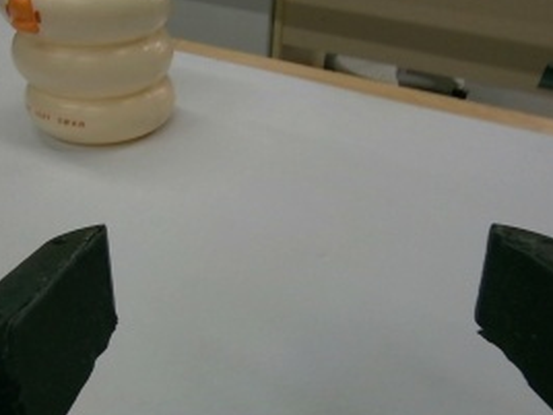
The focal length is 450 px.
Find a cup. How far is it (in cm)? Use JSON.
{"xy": [91, 58], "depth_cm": 26.1}
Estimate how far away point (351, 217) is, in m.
0.252
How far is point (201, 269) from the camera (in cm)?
21.2
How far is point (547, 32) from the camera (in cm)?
115.4
